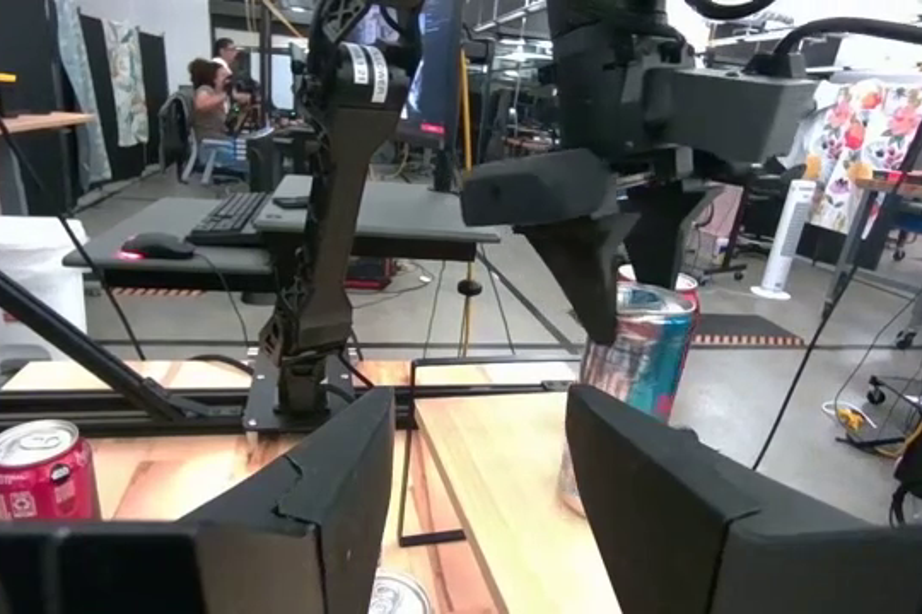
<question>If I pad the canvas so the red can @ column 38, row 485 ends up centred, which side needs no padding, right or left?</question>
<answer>Right.</answer>
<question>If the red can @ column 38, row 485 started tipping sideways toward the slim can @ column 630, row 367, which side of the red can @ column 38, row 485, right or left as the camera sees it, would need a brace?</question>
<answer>Right.</answer>
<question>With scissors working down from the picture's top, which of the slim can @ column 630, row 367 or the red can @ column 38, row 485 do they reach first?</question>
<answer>The slim can.</answer>
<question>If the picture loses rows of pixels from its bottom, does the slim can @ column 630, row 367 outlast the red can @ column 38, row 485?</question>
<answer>Yes.</answer>
